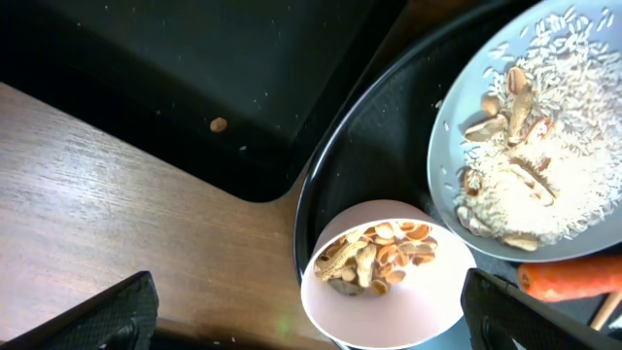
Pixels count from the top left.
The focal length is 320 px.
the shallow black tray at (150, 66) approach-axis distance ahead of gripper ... 14.4 cm
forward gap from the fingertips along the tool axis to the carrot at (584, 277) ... 11.0 cm
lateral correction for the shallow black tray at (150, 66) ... left
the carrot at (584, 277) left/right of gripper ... right
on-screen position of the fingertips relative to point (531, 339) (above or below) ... above
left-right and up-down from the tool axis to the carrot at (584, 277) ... right 21.1 cm, then down 10.4 cm
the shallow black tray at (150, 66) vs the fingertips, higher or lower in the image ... higher
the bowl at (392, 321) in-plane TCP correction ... right 6.7 cm, then down 14.6 cm
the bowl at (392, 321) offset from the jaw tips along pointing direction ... 10.6 cm
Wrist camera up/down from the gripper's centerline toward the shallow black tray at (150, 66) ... up
